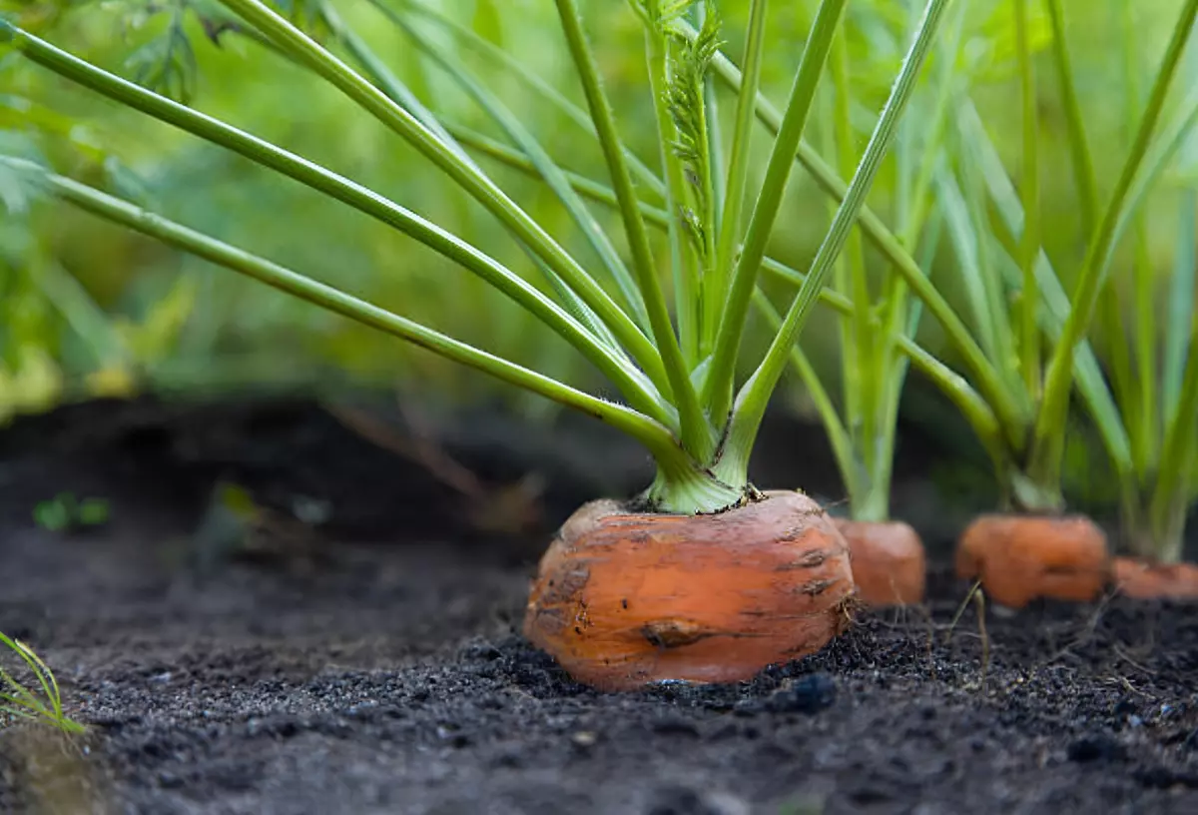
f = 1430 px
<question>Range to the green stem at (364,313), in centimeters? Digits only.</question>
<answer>19.0</answer>
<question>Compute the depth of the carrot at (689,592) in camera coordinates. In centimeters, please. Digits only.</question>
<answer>19.9</answer>
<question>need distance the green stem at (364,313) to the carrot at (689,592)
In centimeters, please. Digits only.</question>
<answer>5.9</answer>
